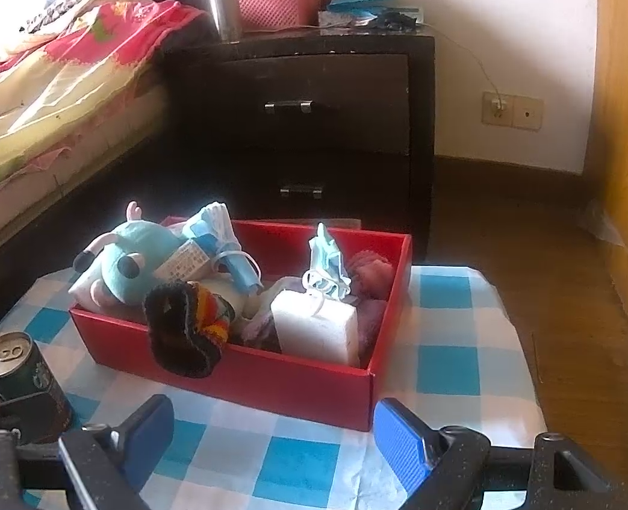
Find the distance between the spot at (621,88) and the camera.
It's about 77.1 cm away.
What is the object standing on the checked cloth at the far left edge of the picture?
A dark drink can
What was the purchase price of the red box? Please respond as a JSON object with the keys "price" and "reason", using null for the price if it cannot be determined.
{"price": null, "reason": "The price cannot be determined from the photograph."}
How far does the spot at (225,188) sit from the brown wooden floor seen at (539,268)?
Close to 72.0 cm.
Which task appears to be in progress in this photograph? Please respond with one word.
Picking
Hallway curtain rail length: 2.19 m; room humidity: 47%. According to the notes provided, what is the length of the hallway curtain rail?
2.19 m
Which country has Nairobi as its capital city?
Kenya
